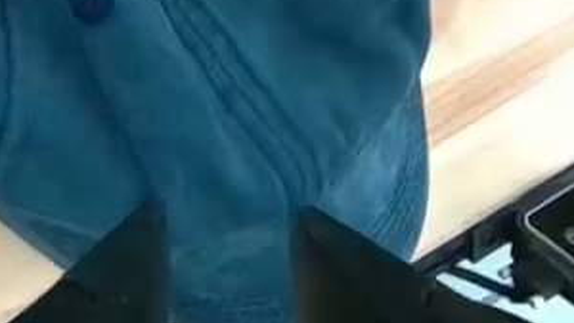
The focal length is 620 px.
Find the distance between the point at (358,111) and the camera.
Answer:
It's 17.6 cm away.
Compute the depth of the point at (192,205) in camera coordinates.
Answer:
Roughly 15.7 cm.
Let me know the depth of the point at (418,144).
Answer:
Maybe 21.1 cm.
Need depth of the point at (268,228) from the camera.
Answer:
Approximately 17.6 cm.
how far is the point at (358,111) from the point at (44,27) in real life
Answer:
Straight line: 8.9 cm.
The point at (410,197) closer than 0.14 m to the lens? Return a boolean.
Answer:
False
